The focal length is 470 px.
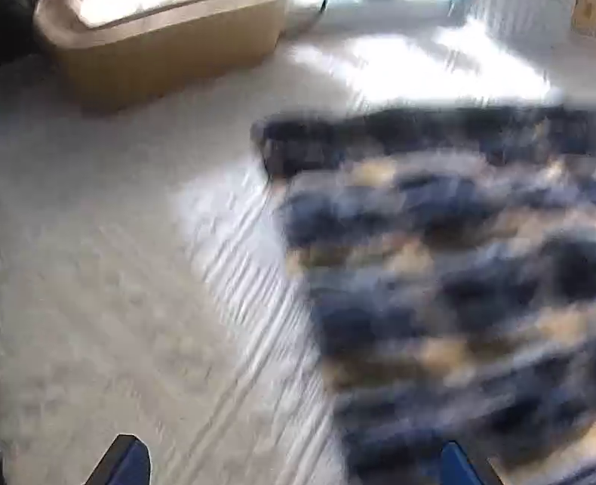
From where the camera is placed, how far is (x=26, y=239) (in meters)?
0.189

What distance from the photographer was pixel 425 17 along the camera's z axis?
0.377 metres

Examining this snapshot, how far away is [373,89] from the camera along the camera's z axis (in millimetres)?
280

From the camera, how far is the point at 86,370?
0.145 m

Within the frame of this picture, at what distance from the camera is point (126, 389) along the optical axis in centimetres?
14.0

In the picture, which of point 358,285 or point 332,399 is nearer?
point 332,399

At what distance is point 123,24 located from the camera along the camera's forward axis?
23.1 centimetres

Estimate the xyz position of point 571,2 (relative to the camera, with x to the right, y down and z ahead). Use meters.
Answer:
(0.240, -0.228, 0.324)

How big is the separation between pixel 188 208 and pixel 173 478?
11.7 centimetres

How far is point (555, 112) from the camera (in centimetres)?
22.4

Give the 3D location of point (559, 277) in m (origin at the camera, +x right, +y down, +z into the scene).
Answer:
(0.100, 0.010, 0.157)

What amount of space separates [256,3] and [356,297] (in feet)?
0.668

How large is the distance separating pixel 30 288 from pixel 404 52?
0.295 meters

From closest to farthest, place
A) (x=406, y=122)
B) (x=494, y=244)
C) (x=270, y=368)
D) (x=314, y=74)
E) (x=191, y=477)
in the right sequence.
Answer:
(x=191, y=477)
(x=270, y=368)
(x=494, y=244)
(x=406, y=122)
(x=314, y=74)

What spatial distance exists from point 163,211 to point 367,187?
0.088 meters

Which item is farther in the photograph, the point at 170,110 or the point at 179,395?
the point at 170,110

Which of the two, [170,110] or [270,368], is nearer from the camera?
[270,368]

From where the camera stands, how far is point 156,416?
0.134 meters

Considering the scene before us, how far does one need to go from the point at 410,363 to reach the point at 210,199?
0.115m

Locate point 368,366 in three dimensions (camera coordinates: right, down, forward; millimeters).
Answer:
(22, 38, 138)

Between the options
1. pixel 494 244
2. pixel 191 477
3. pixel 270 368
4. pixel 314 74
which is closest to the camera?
pixel 191 477

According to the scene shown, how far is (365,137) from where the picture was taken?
21.1 centimetres

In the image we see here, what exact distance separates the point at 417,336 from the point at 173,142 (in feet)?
0.538
